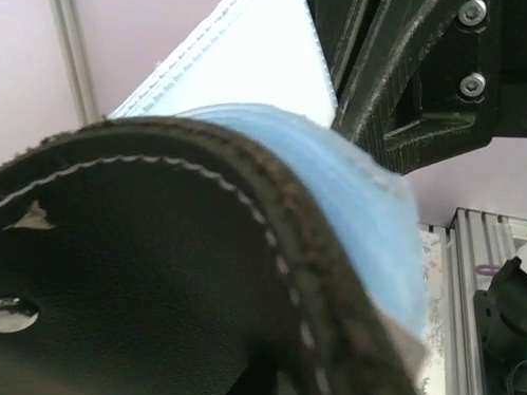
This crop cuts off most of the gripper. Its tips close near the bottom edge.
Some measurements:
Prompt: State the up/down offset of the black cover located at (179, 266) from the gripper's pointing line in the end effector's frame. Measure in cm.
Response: 2.7 centimetres up

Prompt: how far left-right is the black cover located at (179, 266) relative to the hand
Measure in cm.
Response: 2.4 centimetres left

